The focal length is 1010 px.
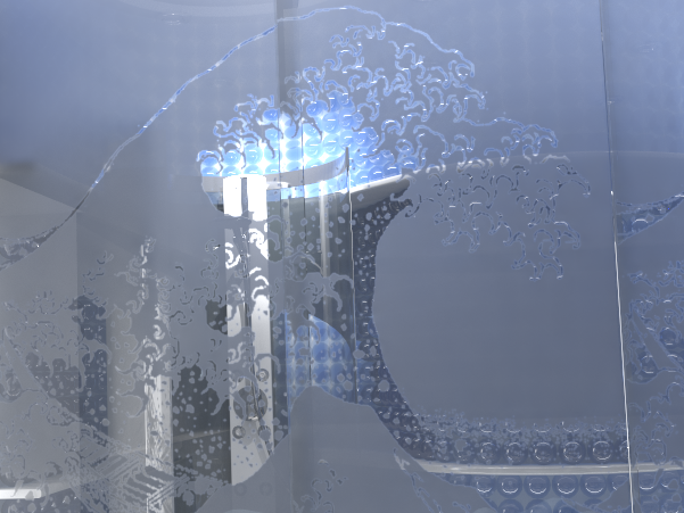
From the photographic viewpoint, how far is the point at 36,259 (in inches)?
135

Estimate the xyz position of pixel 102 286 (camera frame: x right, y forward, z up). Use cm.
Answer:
(-82, 341, -10)

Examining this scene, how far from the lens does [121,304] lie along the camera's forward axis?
340cm

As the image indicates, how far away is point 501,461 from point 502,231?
74 centimetres

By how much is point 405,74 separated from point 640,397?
128cm

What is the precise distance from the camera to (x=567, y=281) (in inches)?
129

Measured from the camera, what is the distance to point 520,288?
327 centimetres

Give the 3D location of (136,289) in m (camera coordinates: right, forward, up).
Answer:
(-0.70, 3.40, -0.11)

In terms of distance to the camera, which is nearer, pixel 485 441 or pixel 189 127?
pixel 485 441

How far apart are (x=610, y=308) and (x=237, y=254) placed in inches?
48.2

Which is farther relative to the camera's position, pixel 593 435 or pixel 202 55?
pixel 202 55

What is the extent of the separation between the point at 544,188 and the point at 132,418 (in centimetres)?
156

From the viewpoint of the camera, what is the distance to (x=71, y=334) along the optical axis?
3.40 meters

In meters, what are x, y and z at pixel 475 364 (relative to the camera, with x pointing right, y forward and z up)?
(0.43, 3.26, -0.35)

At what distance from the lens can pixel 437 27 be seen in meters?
3.39

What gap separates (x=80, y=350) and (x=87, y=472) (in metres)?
0.41

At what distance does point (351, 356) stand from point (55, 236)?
110 cm

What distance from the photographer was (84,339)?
340 centimetres

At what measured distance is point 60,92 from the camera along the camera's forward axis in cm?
350

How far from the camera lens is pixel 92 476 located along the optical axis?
3.34 metres
